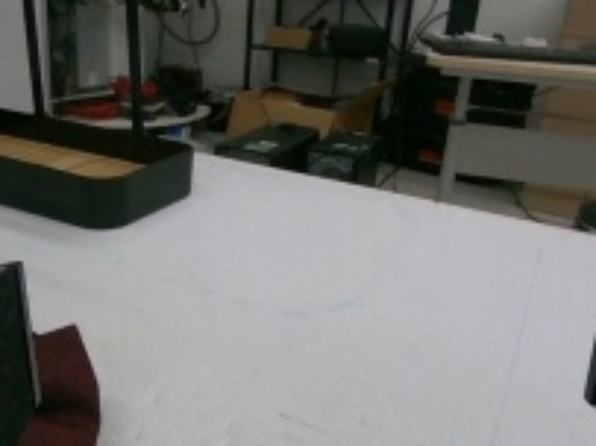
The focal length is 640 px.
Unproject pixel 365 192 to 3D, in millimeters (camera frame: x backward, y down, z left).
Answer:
(-453, -21, -46)

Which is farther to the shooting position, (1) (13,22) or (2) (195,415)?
(1) (13,22)

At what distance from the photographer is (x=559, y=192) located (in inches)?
102.57

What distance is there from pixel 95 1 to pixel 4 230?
2893 mm

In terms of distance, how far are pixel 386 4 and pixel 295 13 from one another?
477 millimetres

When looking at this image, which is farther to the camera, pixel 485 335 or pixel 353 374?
pixel 485 335

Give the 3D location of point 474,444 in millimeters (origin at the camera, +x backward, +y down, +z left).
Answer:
(-207, 72, -57)

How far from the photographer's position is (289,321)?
0.273 meters

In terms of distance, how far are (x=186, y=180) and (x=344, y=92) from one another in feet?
9.797

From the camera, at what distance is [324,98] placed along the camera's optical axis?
2.842m

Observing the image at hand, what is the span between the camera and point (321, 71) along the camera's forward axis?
3.366m

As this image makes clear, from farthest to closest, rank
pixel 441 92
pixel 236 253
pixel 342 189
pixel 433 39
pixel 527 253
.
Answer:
pixel 441 92 > pixel 433 39 > pixel 342 189 > pixel 527 253 > pixel 236 253

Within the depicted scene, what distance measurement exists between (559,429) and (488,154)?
172.5cm

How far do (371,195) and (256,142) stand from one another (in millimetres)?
1364

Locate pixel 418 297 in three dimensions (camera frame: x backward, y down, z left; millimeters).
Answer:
(-305, 36, -56)

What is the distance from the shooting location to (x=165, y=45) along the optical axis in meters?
3.602

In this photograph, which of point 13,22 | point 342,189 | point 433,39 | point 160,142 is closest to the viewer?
point 160,142

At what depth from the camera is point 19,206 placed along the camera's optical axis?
1.194 feet

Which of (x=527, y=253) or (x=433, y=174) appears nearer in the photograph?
(x=527, y=253)

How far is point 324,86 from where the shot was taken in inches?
132.85

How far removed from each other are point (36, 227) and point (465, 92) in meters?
1.555

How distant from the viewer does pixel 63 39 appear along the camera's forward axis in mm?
3045

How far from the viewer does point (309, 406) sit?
0.712 feet
